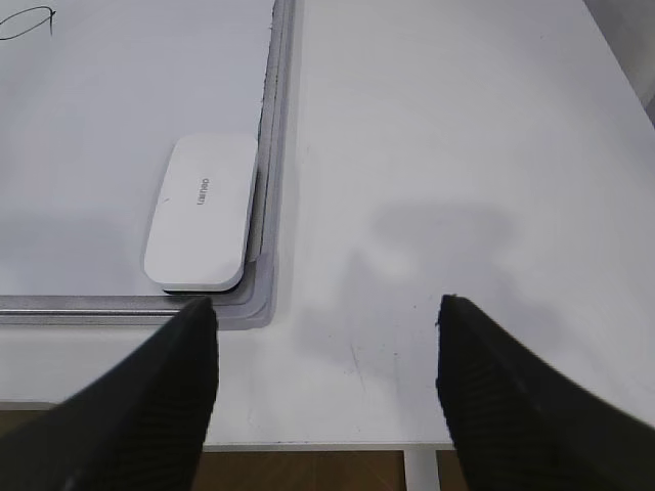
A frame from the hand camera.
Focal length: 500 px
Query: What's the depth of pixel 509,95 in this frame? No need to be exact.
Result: Somewhere near 45 cm.
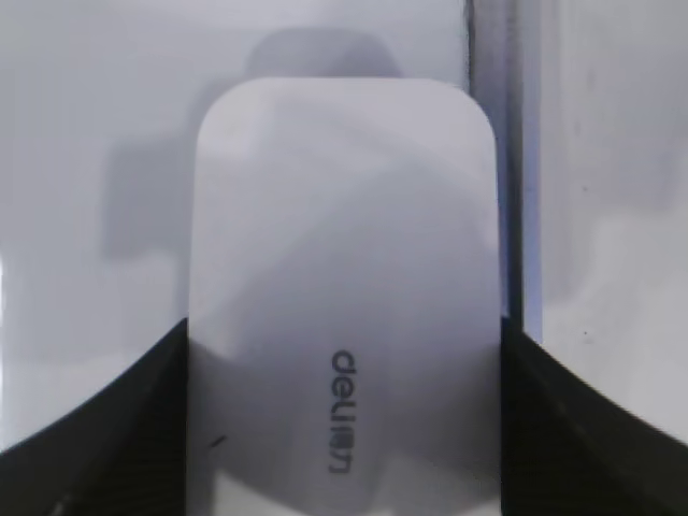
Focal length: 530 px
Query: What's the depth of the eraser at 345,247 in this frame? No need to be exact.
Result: Somewhere near 10 cm.
